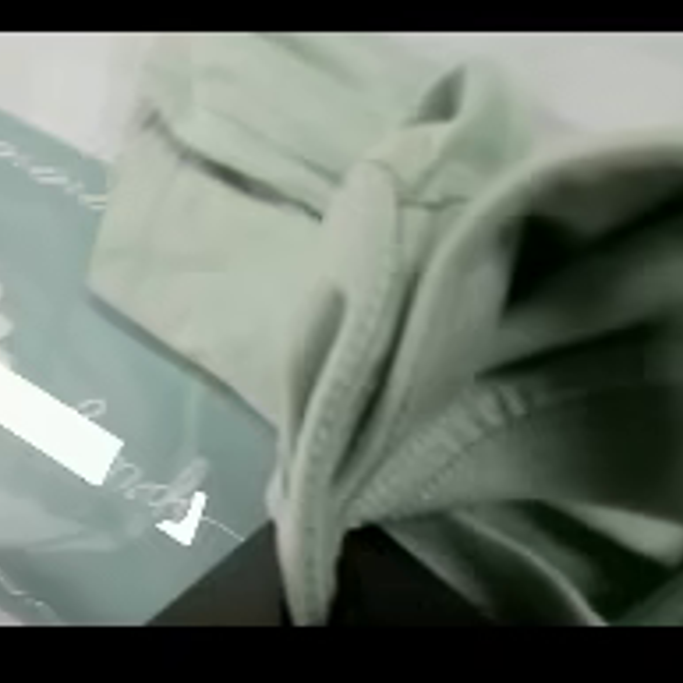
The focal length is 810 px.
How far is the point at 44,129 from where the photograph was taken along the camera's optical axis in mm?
395

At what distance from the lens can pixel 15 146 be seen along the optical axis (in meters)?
0.395

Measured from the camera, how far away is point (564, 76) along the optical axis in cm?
30.2

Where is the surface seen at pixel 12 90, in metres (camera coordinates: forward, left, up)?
(0.404, 0.164, 0.125)

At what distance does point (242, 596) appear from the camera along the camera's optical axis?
140 millimetres

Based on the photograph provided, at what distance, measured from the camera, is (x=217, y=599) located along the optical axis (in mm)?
139

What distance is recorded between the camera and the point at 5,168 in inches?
15.56

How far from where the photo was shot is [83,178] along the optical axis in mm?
380

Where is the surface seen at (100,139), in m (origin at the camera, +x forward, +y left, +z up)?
(0.382, 0.113, 0.095)

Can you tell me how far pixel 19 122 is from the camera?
0.397 metres

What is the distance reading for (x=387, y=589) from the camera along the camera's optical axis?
14.4 cm

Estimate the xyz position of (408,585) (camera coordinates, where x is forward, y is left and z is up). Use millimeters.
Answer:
(147, -12, -45)
